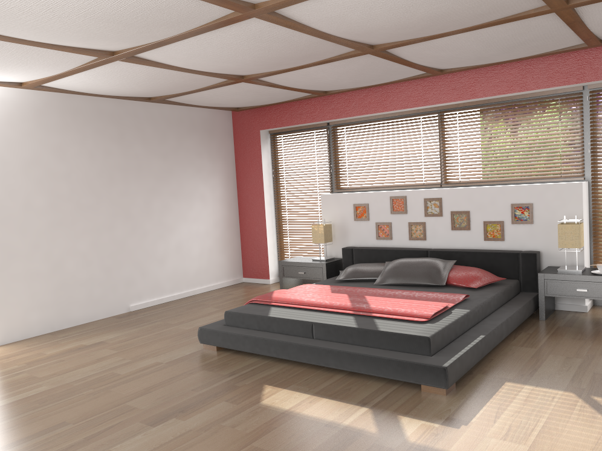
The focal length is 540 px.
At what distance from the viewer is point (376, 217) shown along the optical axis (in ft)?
20.2

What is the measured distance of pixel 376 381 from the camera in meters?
3.56

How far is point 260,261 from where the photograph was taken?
24.4 ft

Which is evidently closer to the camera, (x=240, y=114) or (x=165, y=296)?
(x=165, y=296)

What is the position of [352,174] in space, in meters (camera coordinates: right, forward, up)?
(0.64, 6.62, 0.63)

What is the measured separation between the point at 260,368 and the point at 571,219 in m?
3.09

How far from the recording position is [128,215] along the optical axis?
6153 mm

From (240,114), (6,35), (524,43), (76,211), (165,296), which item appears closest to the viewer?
(6,35)

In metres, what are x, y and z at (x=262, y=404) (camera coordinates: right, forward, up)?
(-0.24, 3.29, -1.10)

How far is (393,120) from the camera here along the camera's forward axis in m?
6.30

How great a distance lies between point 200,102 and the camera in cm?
618

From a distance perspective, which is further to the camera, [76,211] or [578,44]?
[76,211]

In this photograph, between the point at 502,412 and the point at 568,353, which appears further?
the point at 568,353

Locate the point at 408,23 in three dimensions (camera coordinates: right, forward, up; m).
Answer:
(0.69, 3.42, 1.30)

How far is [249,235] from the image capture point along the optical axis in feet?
24.7

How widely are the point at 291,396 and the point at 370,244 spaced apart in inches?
123

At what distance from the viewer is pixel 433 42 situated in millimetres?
4124

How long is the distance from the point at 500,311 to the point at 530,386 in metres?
1.16

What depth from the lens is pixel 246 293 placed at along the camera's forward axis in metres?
6.80

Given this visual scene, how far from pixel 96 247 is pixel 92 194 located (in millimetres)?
571

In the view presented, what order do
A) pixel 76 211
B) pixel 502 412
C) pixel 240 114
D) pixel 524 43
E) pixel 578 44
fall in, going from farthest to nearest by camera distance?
1. pixel 240 114
2. pixel 76 211
3. pixel 578 44
4. pixel 524 43
5. pixel 502 412

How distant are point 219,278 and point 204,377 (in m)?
3.52

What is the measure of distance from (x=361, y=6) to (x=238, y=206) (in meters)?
4.76
